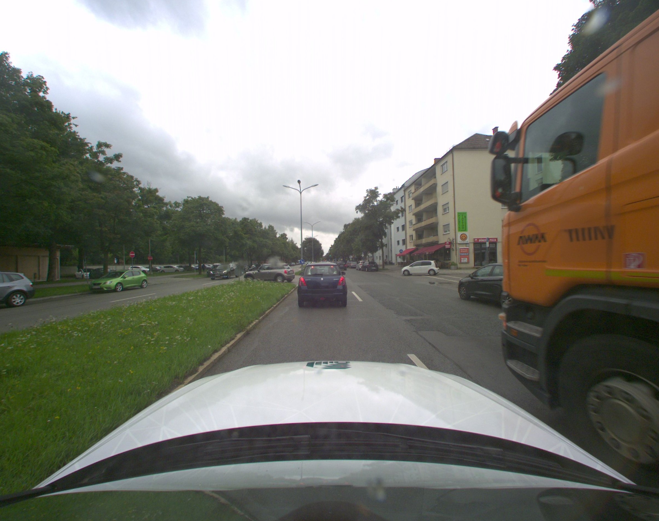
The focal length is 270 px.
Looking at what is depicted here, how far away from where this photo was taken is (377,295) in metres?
11.7

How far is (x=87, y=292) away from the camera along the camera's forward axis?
691 inches

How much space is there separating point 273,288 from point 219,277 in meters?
17.8

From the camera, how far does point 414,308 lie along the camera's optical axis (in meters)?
8.54

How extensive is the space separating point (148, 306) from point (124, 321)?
186cm

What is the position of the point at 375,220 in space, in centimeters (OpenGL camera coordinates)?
(655, 563, -3799)

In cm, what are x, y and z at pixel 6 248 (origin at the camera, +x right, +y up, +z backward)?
(-2979, 109, -2417)

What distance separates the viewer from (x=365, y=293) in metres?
12.7

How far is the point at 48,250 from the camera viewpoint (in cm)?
2796

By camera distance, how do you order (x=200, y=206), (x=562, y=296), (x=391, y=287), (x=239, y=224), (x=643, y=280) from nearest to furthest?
(x=643, y=280), (x=562, y=296), (x=391, y=287), (x=200, y=206), (x=239, y=224)

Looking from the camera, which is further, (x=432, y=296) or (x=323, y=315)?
(x=432, y=296)

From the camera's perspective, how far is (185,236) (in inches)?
1353

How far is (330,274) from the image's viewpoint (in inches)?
348

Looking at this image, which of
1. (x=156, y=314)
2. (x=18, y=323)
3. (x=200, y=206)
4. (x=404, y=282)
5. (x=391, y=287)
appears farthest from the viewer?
(x=200, y=206)

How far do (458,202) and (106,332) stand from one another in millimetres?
35589

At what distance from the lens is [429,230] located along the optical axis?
42.9m

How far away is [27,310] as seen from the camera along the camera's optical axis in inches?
411

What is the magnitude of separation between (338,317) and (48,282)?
2896cm

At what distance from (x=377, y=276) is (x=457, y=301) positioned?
53.5ft

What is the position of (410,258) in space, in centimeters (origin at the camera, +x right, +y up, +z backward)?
(1548, 35, -5074)

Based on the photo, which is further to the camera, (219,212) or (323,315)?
(219,212)

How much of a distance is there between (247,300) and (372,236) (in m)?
34.6

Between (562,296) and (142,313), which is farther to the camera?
(142,313)
